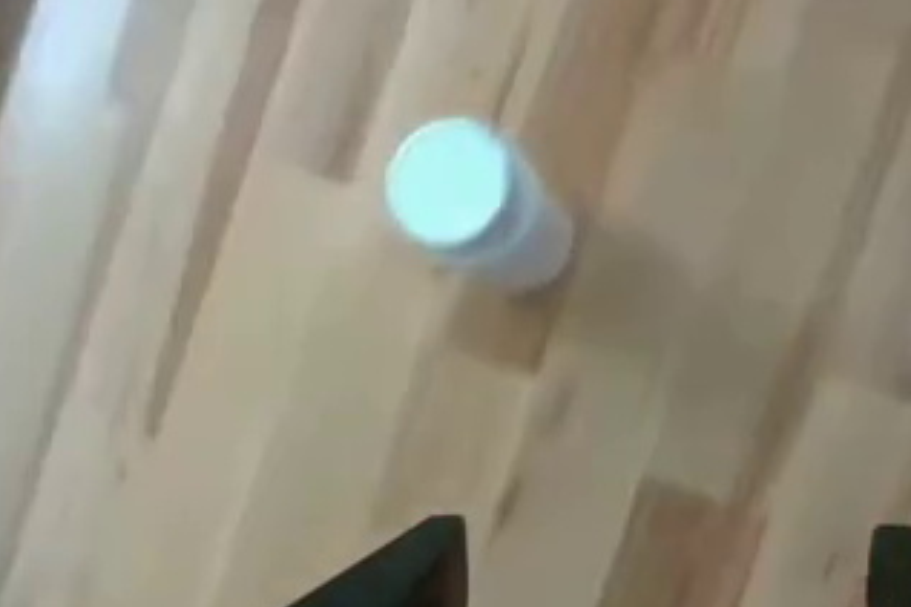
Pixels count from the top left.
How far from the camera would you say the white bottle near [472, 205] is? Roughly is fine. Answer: 251 mm
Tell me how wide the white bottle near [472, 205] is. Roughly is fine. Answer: 37 mm
